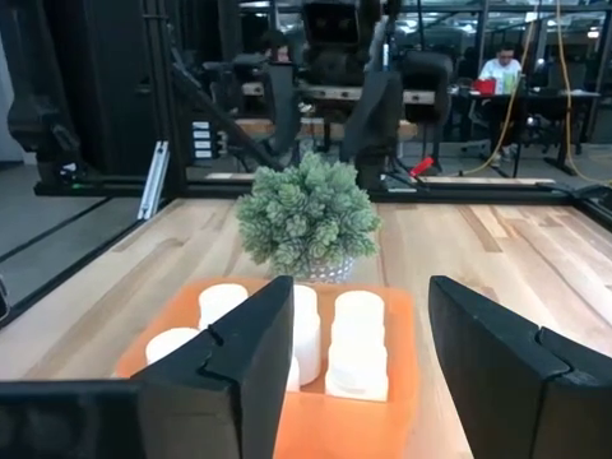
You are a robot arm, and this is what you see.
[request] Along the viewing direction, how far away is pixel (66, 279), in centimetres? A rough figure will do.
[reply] 51 cm or so.
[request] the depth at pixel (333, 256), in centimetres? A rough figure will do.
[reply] It's 40 cm away.
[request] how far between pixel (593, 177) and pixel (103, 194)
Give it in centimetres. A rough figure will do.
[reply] ~397 cm
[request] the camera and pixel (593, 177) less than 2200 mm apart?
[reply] no
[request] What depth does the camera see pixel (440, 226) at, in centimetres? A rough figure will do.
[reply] It's about 64 cm away.
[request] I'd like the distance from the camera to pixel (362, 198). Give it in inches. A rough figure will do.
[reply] It's about 17 in away.
